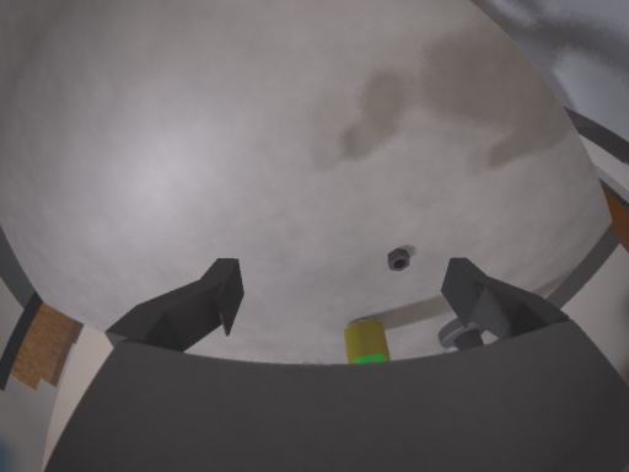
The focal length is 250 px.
the nut forward distance from tips along the gripper's axis ... 98 millimeters
Image-frame vertical shift to point the jaws at the surface at x=323, y=97 ... Up
distance from fingertips to the surface at x=351, y=39 ... 134 millimeters
tool-frame planar fingertip move to the surface at x=290, y=49 ... Left: 30 millimeters, up: 117 millimeters
the nut L/R of the jaws ... Right
the surface at x=323, y=97 sideways distance from gripper ... Left: 11 millimeters
jaw tips to the surface at x=290, y=49 forward along the gripper's pointing direction ... 52 millimeters
estimated depth of the surface at x=323, y=97 ... 136 millimeters
